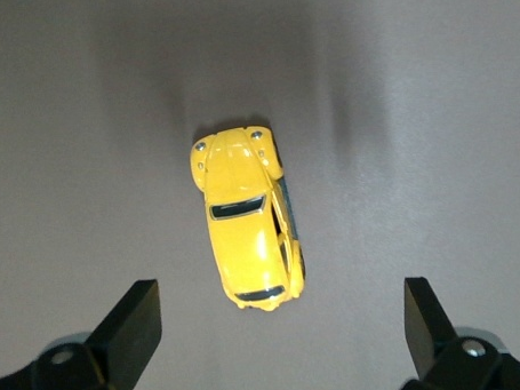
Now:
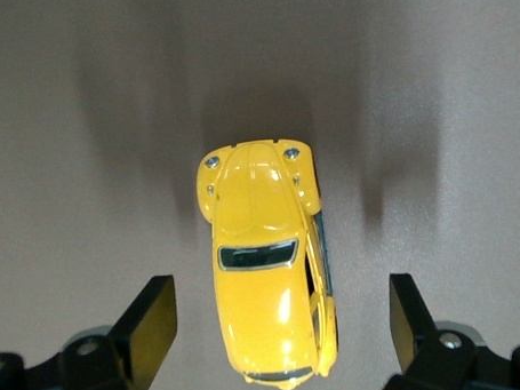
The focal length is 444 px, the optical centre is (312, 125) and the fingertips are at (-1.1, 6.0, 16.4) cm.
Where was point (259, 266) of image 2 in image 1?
[239, 214]
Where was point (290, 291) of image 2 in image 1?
[263, 230]
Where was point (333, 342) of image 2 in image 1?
[299, 271]
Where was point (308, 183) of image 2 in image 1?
[270, 155]
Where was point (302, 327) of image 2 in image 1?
[273, 256]
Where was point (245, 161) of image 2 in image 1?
[224, 144]
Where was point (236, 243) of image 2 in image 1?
[221, 201]
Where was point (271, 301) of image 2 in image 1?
[250, 238]
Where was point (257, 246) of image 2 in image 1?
[237, 202]
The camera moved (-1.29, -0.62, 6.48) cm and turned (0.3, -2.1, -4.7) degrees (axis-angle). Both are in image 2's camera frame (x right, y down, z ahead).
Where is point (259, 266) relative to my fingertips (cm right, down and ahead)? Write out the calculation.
Same point in image 1: (239, 214)
Lens distortion: small
With the camera's turn undone = (239, 214) rotated by (-0.3, 2.1, 4.7) degrees = (248, 210)
Disparity in y = 210 - 266 = -56 px
Pixels from centre = 210 - 125 = 85 px
Depth = (focal length * move down - pixels from centre * move ahead) / disparity = (444 * (-0.62) - 85 * 6.48) / (-56) = (-275.28 - 550.8) / (-56) = -826.08 / (-56) = 14.8 cm
Right of the camera = (x - centre x) * depth / focal length = (259 - 312) * 14.8 / 444 = -1.8 cm
Down from the camera = (y - centre y) * depth / focal length = (266 - 125) * 14.8 / 444 = 4.7 cm
Offset = (right, down, depth) - fingertips = (-1.8, 4.7, 14.8) - (-1.1, 6.0, 16.4) = (-0.7, -1.3, -1.6) cm
If I closed now, would that point be between the fingertips? maybe
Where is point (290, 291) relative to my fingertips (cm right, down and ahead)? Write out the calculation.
Same point in image 1: (263, 230)
Lens distortion: small
With the camera's turn undone = (263, 230) rotated by (-0.3, 2.1, 4.7) degrees = (271, 228)
Disparity in y = 228 - 291 = -63 px
Pixels from centre = 228 - 125 = 103 px
Depth = (focal length * move down - pixels from centre * move ahead) / disparity = (444 * (-0.62) - 103 * 6.48) / (-63) = (-275.28 - 667.44) / (-63) = -942.72 / (-63) = 15.0 cm
Right of the camera = (x - centre x) * depth / focal length = (290 - 312) * 15.0 / 444 = -0.7 cm
Down from the camera = (y - centre y) * depth / focal length = (291 - 125) * 15.0 / 444 = 5.6 cm
Offset = (right, down, depth) - fingertips = (-0.7, 5.6, 15.0) - (-1.1, 6.0, 16.4) = (0.4, -0.4, -1.4) cm
If I closed now, would that point be between the fingertips? yes
